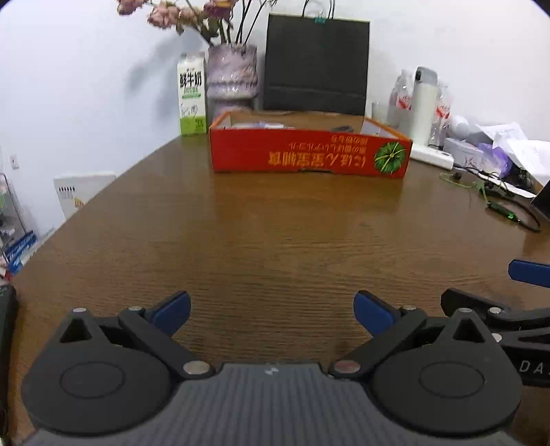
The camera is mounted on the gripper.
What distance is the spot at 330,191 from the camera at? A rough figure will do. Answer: 338 mm
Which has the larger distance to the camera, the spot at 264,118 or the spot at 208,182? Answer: The spot at 264,118
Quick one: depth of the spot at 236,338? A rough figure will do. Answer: 155 mm
